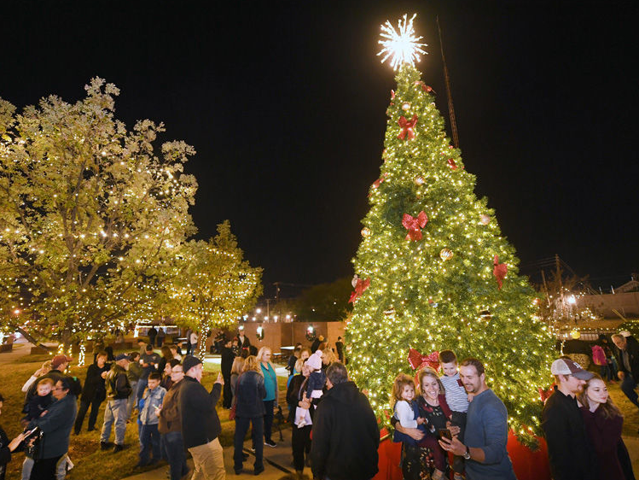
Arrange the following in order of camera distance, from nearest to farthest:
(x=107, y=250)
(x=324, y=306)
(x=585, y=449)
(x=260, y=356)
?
(x=585, y=449)
(x=260, y=356)
(x=107, y=250)
(x=324, y=306)

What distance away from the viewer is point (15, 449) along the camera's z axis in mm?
3612

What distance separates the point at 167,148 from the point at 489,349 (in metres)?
12.8

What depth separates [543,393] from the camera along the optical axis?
6260mm

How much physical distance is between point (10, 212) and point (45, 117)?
3.28 meters

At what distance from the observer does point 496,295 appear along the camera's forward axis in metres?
6.69

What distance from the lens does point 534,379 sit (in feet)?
20.6

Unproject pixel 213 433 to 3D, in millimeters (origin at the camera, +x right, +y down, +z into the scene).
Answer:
(-1522, 2779, 4612)

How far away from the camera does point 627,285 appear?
75494 millimetres

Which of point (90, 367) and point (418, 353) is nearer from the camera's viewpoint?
point (418, 353)

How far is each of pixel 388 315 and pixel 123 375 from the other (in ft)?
20.1

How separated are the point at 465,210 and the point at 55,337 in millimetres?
12950

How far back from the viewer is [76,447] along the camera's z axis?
7.12 m

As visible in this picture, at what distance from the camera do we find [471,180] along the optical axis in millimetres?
7850

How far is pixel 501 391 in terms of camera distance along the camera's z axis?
19.9 ft

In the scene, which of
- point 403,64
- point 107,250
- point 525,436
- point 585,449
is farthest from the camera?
point 107,250

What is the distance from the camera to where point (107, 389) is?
745 cm

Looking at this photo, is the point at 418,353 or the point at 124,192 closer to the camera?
the point at 418,353

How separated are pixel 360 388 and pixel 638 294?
5006cm

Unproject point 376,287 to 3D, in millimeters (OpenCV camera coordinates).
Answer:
(1291, 1082, 7482)

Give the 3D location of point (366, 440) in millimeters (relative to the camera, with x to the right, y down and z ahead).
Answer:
(497, 2137, 3506)

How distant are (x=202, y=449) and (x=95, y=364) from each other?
5.57 meters

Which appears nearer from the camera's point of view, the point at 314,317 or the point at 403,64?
the point at 403,64
